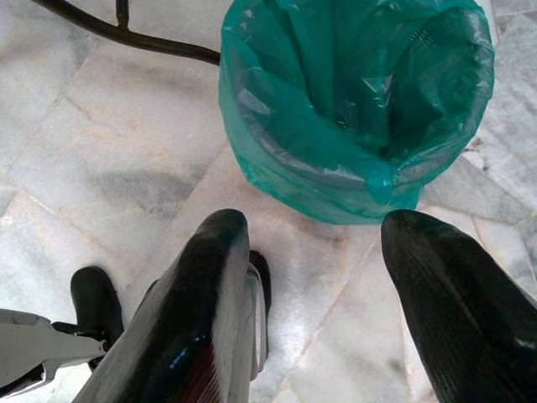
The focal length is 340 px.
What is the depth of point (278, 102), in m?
0.347
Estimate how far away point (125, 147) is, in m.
0.641
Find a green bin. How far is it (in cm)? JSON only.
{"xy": [360, 102], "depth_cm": 52.4}
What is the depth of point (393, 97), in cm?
48.7
